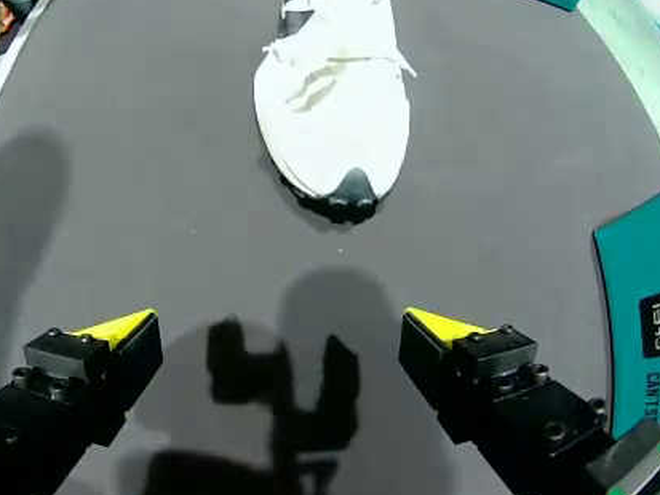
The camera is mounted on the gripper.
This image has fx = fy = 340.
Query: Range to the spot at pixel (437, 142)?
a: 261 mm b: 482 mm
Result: a: 261 mm
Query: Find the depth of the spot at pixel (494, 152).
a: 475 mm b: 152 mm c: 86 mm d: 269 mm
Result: d: 269 mm
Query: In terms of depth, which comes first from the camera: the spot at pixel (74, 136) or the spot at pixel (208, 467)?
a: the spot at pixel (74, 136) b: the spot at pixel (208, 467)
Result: b: the spot at pixel (208, 467)
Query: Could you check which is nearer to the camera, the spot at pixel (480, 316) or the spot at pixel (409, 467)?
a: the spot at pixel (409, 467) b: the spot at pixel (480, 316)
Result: a: the spot at pixel (409, 467)
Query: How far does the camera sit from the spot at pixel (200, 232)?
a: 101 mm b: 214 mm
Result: b: 214 mm
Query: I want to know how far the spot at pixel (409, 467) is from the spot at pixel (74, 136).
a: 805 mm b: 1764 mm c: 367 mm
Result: c: 367 mm
